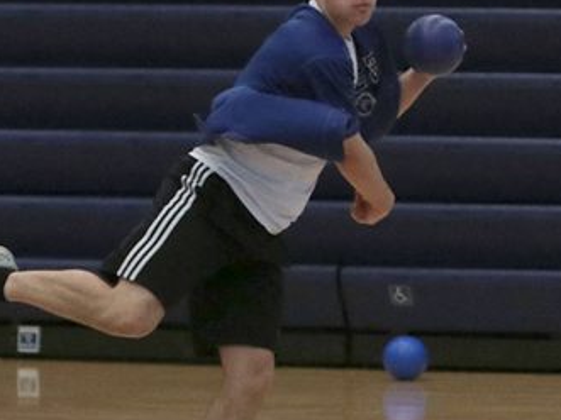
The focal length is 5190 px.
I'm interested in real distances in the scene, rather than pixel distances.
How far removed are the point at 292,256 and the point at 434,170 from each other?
72cm

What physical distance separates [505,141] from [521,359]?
92 centimetres

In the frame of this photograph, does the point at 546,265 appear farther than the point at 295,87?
Yes

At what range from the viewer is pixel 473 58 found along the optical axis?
22.0 m

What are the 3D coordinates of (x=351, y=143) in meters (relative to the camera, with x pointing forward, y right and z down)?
(11.31, 0.16, -0.15)

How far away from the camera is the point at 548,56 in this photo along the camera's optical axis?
2190cm

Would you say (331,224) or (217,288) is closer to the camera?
(217,288)

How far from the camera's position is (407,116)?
22.2m

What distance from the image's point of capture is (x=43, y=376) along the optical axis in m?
20.9

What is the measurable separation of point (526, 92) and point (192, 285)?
10313 mm

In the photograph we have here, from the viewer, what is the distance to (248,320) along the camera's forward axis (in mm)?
11688

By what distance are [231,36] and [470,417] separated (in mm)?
4366

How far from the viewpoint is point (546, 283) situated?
2153cm

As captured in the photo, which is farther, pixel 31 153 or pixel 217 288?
pixel 31 153

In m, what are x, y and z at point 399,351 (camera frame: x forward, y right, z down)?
(20.96, 0.48, 0.57)

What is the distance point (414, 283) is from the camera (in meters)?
21.7

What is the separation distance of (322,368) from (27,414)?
12.1 ft

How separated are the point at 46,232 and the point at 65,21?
3.11 ft

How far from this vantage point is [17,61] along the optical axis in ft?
75.1

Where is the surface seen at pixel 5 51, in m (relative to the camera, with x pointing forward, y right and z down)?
(22.84, -1.21, -0.70)

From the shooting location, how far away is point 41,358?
73.3 ft
